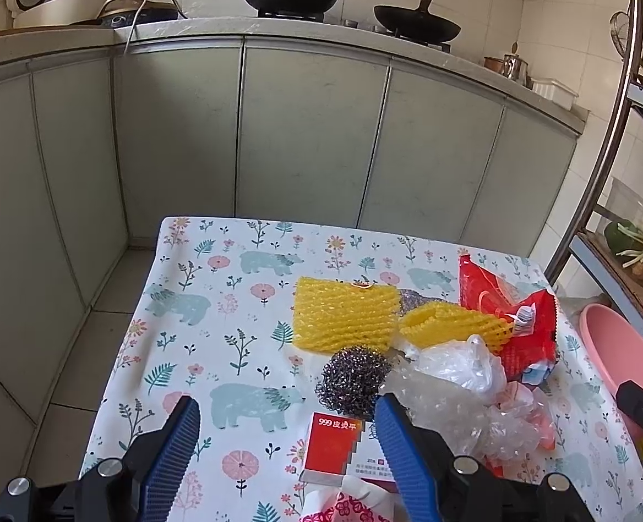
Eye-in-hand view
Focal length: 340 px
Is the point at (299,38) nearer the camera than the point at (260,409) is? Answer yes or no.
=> No
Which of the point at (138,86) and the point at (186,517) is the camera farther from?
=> point at (138,86)
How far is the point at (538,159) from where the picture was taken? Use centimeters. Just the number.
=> 99.3
